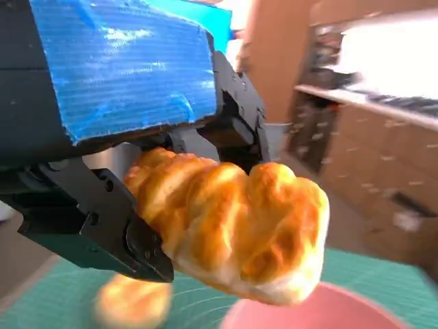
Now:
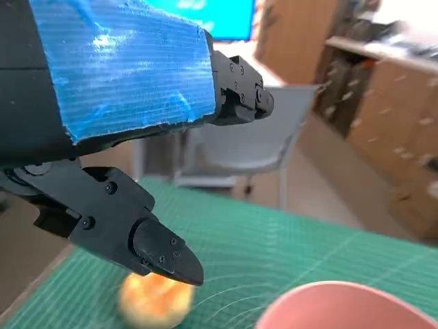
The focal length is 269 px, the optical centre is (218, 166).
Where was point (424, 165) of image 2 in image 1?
[390, 198]
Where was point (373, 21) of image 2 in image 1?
[335, 71]
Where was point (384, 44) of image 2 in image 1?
[346, 91]
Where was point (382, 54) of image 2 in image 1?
[346, 99]
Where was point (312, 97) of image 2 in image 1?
[282, 133]
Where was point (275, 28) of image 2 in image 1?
[249, 75]
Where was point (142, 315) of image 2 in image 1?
[119, 320]
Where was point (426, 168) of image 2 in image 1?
[392, 200]
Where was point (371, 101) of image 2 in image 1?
[339, 140]
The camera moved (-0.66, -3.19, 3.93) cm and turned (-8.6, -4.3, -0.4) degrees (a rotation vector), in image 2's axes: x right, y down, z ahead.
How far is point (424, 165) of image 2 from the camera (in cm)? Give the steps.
Same point in image 1: (390, 198)
Lens distortion: small
Corrected for the turn = (390, 198) rotated by (8.6, 4.3, 0.4) degrees = (418, 159)
Disparity in x = 418 − 424 = -6 px, too small to triangulate
Estimated depth ≈ 151.5 cm
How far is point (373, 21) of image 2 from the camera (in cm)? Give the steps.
Same point in image 1: (335, 71)
Lens distortion: small
Corrected for the turn = (335, 71) rotated by (8.6, 4.3, 0.4) degrees = (370, 19)
Disparity in x = 370 − 373 = -3 px, too small to triangulate
Estimated depth ≈ 232.9 cm
